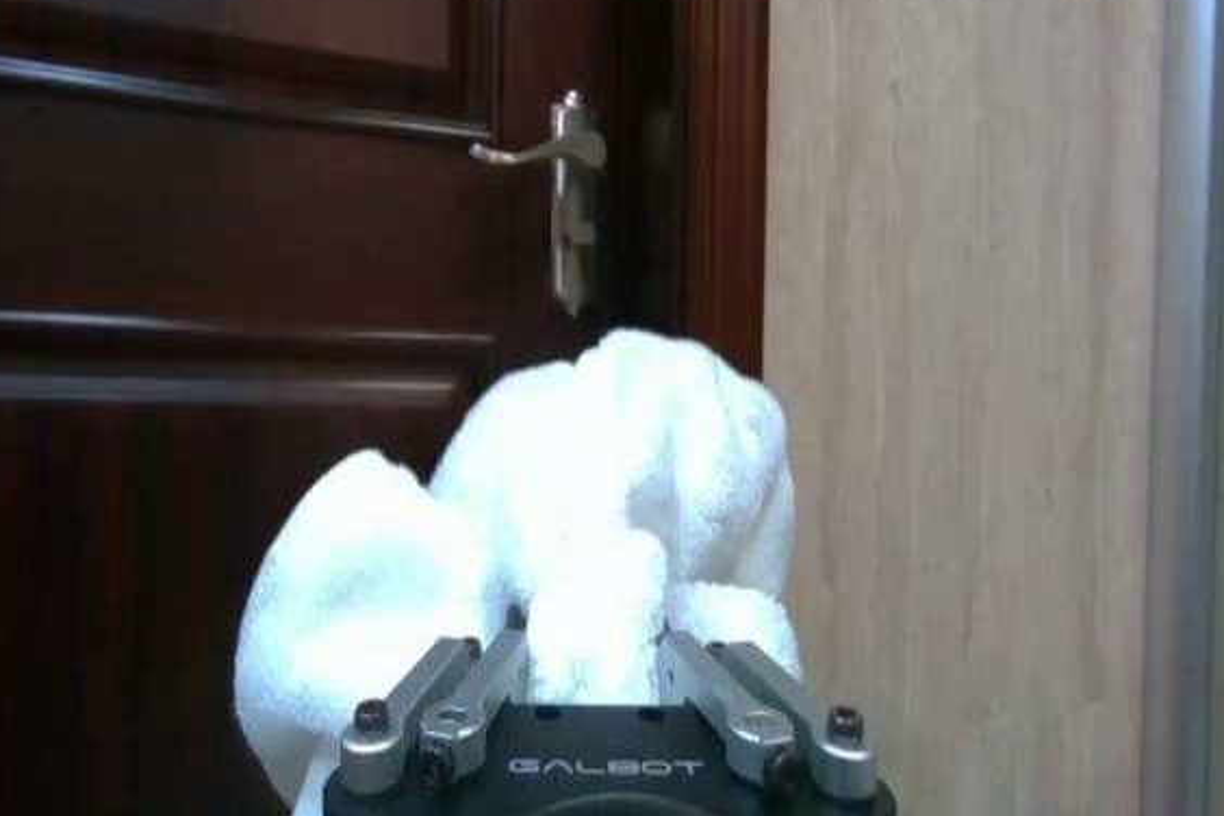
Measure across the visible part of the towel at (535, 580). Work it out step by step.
Actual span ≈ 18.1 cm
Edge pixels: (239, 719), (787, 462)
Span in pixels = √((787 - 239)² + (719 - 462)²) = 605 px
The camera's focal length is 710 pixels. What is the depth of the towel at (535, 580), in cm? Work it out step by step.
Distance = focal length · actual span / span in pixels = 710 · 18.1 / 605 = 21.2 cm
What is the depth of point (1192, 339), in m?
0.728
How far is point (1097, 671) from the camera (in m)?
0.722
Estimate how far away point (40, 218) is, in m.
0.526
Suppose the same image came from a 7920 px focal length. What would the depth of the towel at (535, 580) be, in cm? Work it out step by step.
Distance = focal length · actual span / span in pixels = 7920 · 18.1 / 605 = 236.9 cm
